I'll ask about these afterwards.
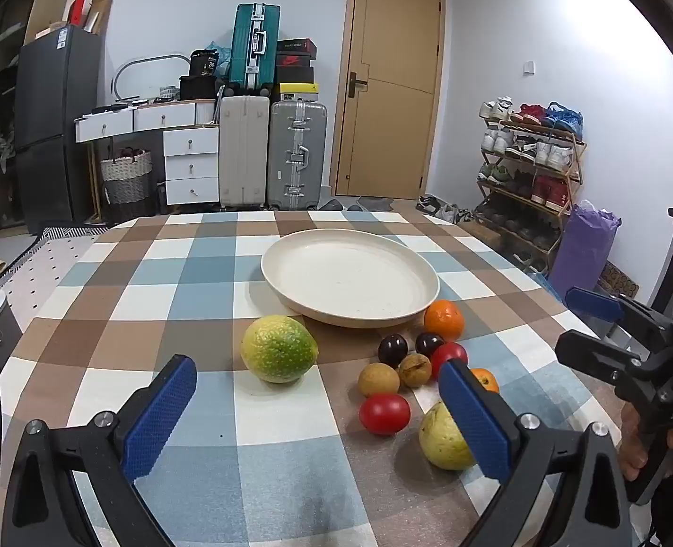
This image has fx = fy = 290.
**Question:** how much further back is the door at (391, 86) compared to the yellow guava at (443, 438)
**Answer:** 2162 millimeters

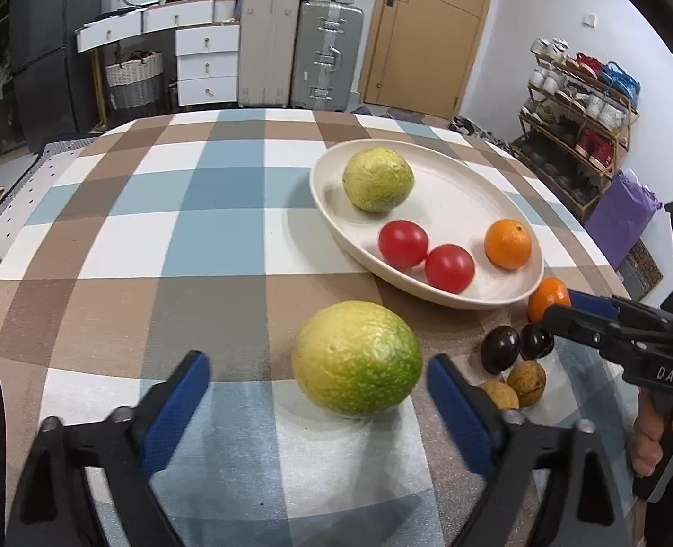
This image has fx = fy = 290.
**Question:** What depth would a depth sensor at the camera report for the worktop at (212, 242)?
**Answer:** 201 millimeters

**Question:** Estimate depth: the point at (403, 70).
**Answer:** 2056 millimeters

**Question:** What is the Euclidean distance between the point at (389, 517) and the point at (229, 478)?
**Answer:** 81 millimeters

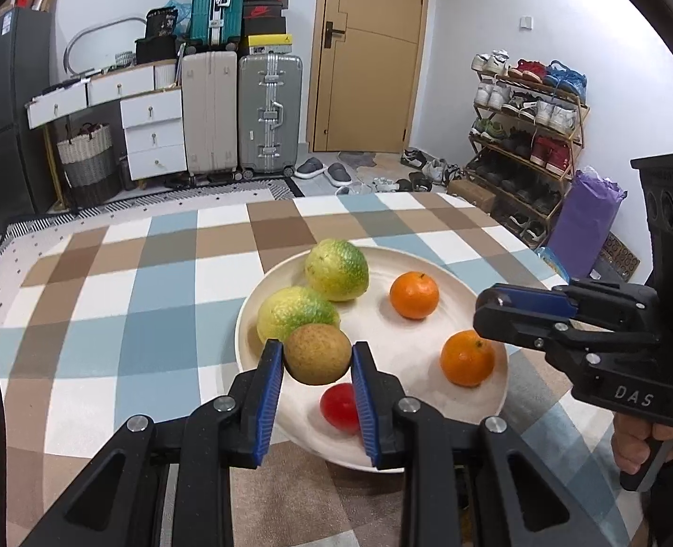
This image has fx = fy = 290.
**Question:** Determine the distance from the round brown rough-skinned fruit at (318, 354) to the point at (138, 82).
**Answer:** 1967 millimeters

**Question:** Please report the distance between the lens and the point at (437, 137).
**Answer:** 2369 millimeters

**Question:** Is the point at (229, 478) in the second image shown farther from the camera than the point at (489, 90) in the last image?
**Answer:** Nope

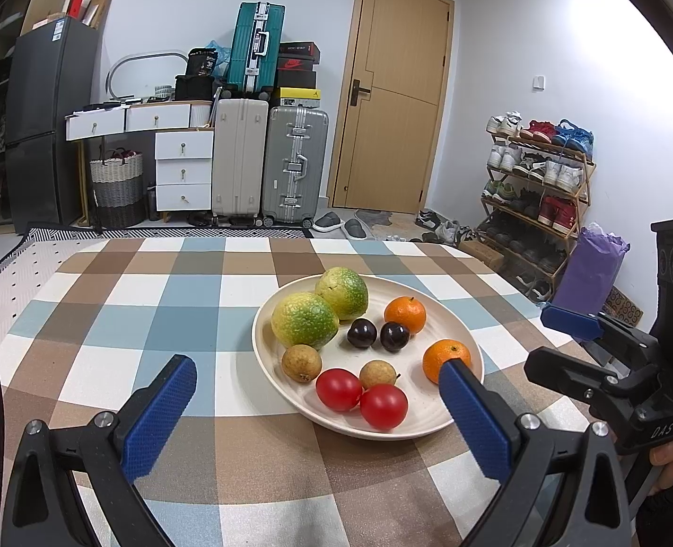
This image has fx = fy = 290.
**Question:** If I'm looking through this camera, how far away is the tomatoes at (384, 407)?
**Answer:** 191 millimeters

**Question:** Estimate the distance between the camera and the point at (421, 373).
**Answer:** 263 millimeters

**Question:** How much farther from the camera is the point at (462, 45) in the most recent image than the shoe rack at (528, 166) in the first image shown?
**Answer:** 555 millimeters

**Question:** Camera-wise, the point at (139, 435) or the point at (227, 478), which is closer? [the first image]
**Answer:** The point at (139, 435)

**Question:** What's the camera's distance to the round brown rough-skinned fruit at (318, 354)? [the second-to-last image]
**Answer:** 120 millimeters

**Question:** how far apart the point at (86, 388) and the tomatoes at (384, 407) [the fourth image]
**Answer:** 250 millimeters

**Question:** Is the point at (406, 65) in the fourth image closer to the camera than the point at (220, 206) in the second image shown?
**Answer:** Nope

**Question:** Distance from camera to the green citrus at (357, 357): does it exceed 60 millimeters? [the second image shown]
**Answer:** Yep

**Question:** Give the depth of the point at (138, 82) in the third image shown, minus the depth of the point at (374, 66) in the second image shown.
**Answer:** -848 millimeters

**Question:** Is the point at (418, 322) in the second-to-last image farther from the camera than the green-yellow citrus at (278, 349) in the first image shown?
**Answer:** Yep

